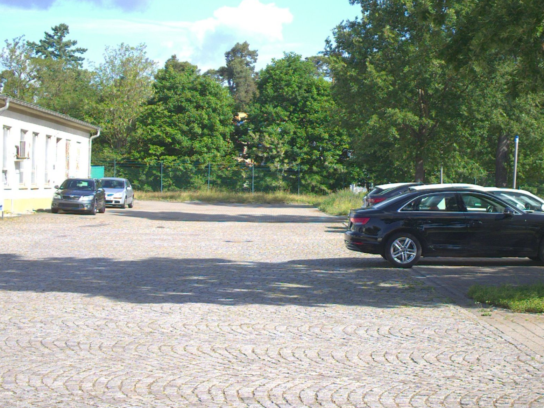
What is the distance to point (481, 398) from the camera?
28.0 feet

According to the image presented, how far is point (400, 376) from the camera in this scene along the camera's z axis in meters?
9.47

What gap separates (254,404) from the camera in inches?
322

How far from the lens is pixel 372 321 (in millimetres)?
13229

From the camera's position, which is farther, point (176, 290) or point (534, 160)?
point (534, 160)

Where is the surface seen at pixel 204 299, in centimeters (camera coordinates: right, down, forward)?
(-88, 123, 1556)

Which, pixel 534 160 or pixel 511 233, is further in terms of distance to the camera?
pixel 534 160

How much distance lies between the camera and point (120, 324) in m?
12.6

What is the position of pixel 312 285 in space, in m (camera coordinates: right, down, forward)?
(0.62, 1.22, 18.07)

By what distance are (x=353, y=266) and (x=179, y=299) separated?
6.69 metres

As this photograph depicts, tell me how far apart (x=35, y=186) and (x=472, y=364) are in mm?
39382

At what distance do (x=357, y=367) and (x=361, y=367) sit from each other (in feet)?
0.17

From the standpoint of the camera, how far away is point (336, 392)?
28.7 feet

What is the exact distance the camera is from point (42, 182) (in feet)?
162

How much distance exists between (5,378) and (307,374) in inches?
91.9

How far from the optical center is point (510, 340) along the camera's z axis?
11.7 metres

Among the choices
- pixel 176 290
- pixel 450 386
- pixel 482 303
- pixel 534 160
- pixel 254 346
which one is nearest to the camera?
pixel 450 386

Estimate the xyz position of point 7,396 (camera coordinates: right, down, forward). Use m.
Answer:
(-1.83, 1.32, 8.33)

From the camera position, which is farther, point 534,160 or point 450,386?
point 534,160

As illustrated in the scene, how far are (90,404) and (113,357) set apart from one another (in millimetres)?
2081

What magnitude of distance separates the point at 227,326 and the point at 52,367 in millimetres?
3188

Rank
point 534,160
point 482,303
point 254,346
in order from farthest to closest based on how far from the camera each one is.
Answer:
1. point 534,160
2. point 482,303
3. point 254,346

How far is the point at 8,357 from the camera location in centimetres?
1014
